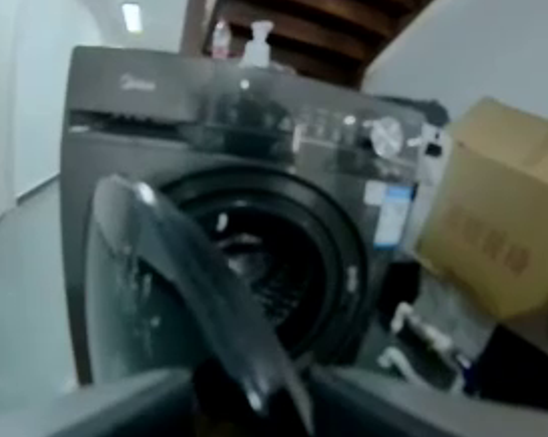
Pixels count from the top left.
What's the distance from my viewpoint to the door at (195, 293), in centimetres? 10.2 centimetres.
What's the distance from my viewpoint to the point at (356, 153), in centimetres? 47.0 centimetres.
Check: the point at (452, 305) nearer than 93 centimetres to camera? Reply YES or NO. NO.
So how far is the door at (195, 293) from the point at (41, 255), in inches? 71.3 inches.
